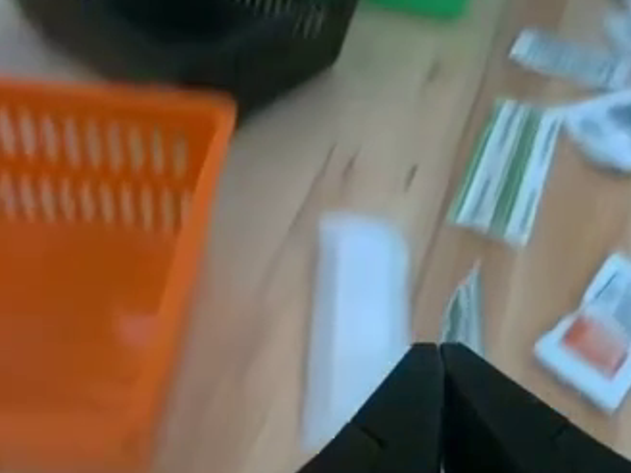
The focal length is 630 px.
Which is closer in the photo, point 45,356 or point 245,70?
point 45,356

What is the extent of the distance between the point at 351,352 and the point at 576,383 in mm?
78

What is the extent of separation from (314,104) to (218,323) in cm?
12.8

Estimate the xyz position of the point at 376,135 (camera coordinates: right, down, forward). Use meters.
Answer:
(0.028, -0.046, 0.287)

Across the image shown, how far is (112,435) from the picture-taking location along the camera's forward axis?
14.6cm

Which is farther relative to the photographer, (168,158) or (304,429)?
(168,158)

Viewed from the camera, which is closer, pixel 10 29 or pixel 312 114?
pixel 312 114

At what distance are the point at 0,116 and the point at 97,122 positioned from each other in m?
0.031

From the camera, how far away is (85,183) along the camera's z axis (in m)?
0.230

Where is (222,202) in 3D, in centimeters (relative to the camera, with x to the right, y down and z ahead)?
(-3.7, -1.3, 25.8)

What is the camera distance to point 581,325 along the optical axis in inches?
8.53

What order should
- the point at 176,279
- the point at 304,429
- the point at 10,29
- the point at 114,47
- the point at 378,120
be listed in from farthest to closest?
1. the point at 10,29
2. the point at 378,120
3. the point at 114,47
4. the point at 304,429
5. the point at 176,279

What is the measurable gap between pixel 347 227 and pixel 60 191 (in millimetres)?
104

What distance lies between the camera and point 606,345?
21.2cm

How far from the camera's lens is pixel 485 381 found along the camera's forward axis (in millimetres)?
86

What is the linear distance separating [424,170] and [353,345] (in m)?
0.096

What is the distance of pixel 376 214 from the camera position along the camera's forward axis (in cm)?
25.4

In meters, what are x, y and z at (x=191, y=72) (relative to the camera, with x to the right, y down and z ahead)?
(-0.044, -0.059, 0.235)

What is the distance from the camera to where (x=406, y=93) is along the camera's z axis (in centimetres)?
30.9

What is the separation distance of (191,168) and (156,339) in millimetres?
82

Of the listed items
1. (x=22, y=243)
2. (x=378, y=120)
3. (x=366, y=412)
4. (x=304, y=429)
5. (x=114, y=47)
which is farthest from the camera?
(x=378, y=120)

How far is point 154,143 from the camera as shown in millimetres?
215

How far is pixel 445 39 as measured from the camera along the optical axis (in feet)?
1.122
